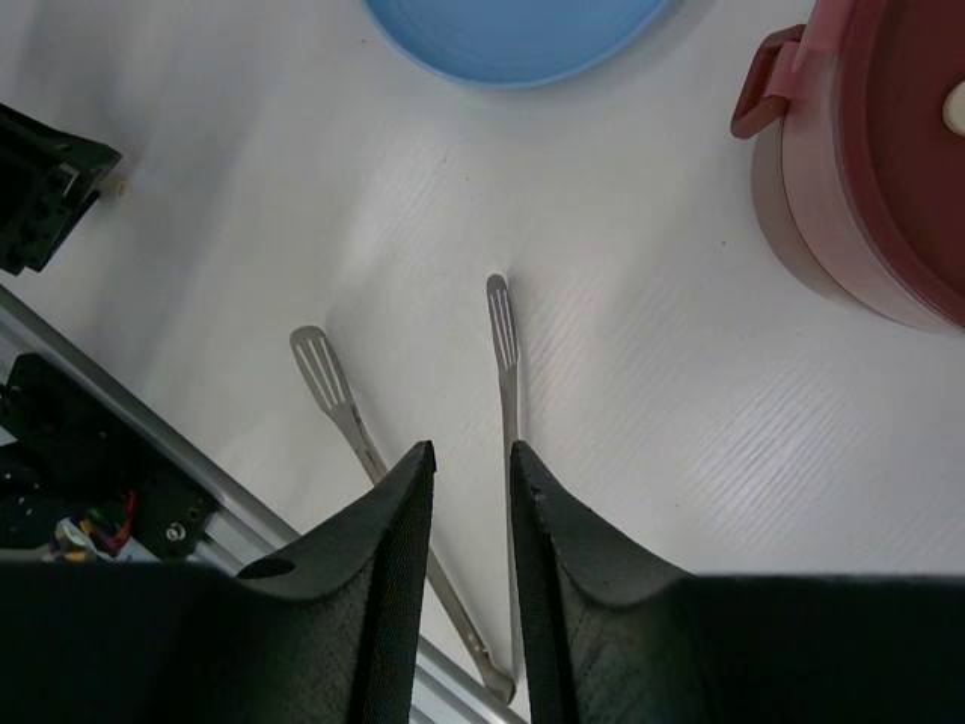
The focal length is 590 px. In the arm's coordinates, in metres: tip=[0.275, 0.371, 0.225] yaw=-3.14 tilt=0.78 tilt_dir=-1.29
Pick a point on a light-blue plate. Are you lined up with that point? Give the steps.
Light-blue plate: at (510, 44)
Spot straight below the gripper: (563, 356)
Gap right in the image ≈ -0.032 m
Gap up in the image ≈ 0.173 m
Image right, in the arm's axes = (cos(yaw), sin(yaw)) = (cos(-3.14), sin(-3.14)) = (-1.000, -0.002)
Image up, in the arm's axes = (-sin(yaw), cos(yaw)) = (0.002, -1.000)
Move = gap right * image right + gap up * image up = -0.032 * (-1.000, -0.002) + 0.173 * (0.002, -1.000) = (0.032, -0.173) m
New position = tip + move = (0.275, 0.371) + (0.032, -0.173) = (0.307, 0.198) m
Length of the move = sqrt(0.032^2 + (-0.173)^2) = 0.176 m
Lined up (within 0.02 m)? 0.176 >= 0.02, so no
